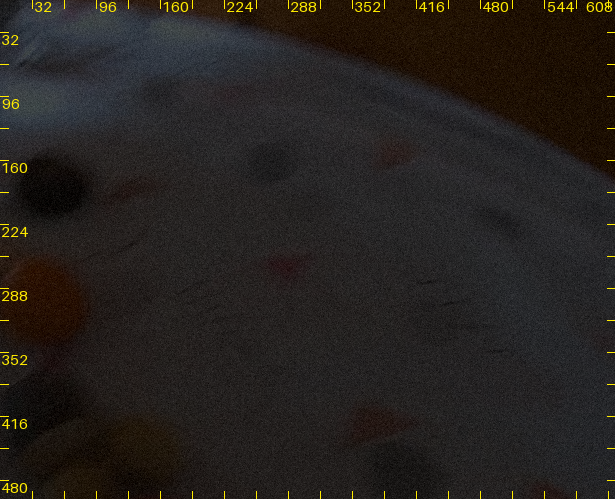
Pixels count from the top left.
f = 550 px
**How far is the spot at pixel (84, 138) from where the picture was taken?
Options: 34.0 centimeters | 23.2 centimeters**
34.0 centimeters

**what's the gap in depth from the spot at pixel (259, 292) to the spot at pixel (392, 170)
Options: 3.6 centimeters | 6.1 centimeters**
6.1 centimeters

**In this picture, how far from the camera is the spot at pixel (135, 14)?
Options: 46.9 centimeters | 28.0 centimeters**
46.9 centimeters

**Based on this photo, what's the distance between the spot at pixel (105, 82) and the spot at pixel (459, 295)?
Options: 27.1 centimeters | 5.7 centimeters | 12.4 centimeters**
27.1 centimeters

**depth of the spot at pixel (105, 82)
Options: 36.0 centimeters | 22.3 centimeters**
36.0 centimeters

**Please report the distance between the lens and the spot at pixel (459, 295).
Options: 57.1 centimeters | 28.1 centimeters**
28.1 centimeters

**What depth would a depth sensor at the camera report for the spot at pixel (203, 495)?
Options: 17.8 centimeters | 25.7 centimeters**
17.8 centimeters

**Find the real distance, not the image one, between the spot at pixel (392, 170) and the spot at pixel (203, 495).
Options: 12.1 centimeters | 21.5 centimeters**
21.5 centimeters

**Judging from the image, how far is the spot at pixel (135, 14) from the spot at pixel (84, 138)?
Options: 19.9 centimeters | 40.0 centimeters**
19.9 centimeters

